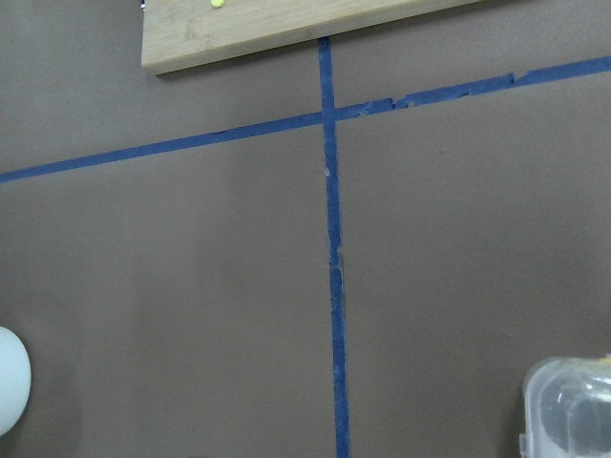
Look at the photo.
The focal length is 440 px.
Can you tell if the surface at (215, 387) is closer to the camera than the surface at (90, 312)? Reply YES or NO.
YES
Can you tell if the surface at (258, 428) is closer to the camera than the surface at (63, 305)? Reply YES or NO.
YES
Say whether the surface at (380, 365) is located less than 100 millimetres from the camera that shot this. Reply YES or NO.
NO
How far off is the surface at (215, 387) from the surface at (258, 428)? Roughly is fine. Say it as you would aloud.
Forty-five millimetres
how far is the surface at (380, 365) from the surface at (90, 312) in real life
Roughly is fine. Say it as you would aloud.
Two hundred fifty-five millimetres
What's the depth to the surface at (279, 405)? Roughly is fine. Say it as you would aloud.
Three hundred fifteen millimetres
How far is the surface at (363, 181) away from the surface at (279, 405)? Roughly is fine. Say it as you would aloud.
One hundred seventy-two millimetres
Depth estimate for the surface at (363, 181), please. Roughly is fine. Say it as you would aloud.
Three hundred twenty-two millimetres
